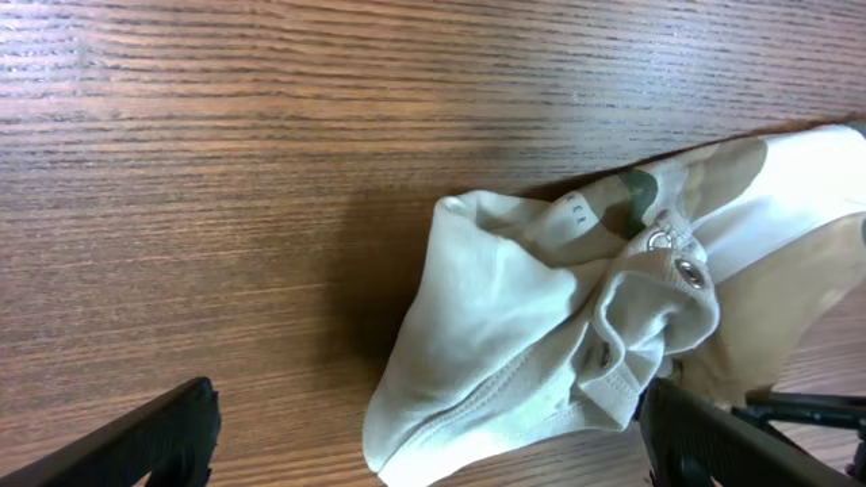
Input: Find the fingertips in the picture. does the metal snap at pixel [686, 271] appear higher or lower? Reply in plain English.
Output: In the picture, the metal snap at pixel [686, 271] appears higher than the fingertips.
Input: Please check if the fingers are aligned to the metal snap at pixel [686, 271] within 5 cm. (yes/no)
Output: No.
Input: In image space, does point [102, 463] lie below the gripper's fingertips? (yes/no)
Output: Yes.
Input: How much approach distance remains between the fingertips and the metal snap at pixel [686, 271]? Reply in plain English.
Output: Projected onto the approach axis, the distance from the fingertips to the metal snap at pixel [686, 271] comes to 6.0 cm.
